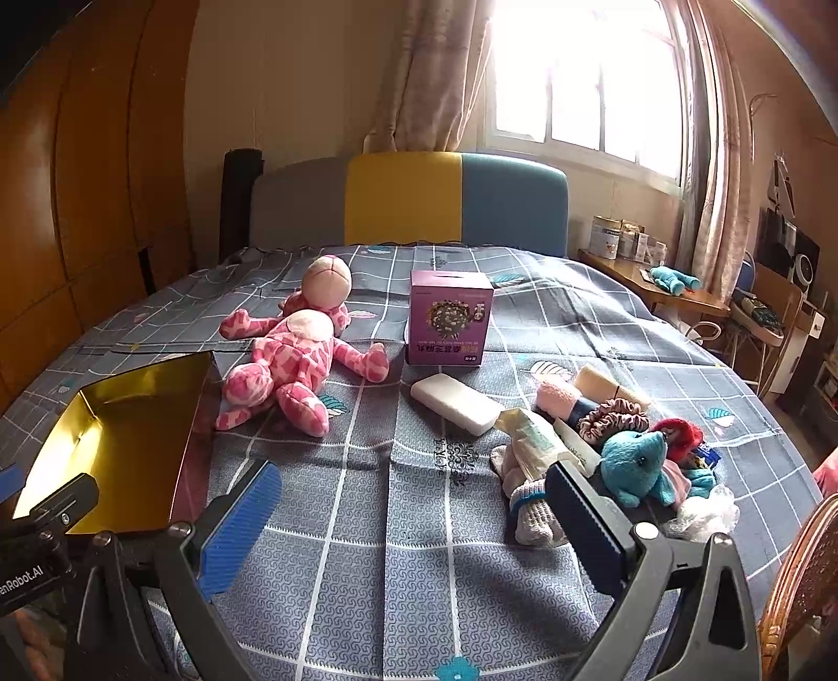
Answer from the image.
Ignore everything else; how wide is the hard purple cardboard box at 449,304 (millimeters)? My estimate is 102 millimeters.
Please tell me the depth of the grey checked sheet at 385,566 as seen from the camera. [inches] The camera is 7.8 inches from the grey checked sheet at 385,566.
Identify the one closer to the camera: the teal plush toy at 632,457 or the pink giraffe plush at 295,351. The teal plush toy, it seems.
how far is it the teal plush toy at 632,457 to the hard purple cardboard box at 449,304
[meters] Around 0.270 meters.
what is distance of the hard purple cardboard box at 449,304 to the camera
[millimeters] 387 millimeters, roughly.
